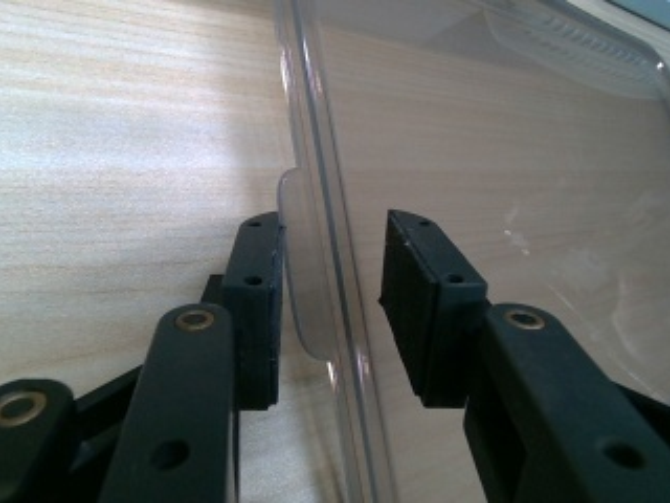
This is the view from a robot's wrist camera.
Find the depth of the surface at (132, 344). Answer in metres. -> The depth of the surface at (132, 344) is 0.091 m.
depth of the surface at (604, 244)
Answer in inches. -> The surface at (604, 244) lies at roughly 8.4 in from the camera.
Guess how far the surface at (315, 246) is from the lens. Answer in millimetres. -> In camera coordinates, the surface at (315, 246) has a depth of 110 mm.
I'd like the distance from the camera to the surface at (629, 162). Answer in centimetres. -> The surface at (629, 162) lies at roughly 25.4 cm from the camera.
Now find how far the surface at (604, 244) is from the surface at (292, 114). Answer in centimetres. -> The straight-line distance between the surface at (292, 114) and the surface at (604, 244) is 16.1 cm.
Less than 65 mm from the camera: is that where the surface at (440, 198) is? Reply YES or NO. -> NO
